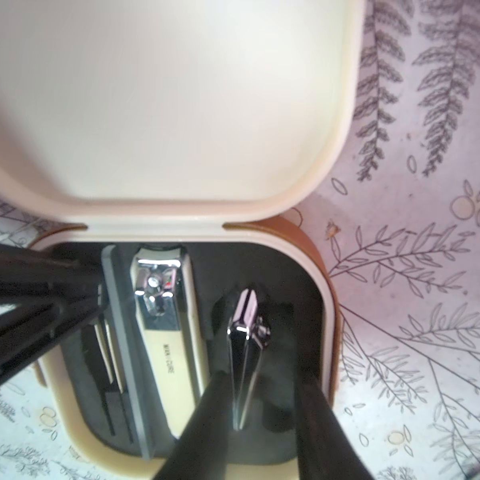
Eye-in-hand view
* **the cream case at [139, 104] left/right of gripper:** Left
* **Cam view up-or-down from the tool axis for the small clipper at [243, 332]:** Up
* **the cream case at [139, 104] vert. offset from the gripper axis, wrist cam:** Up by 85mm
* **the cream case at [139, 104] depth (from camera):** 70mm
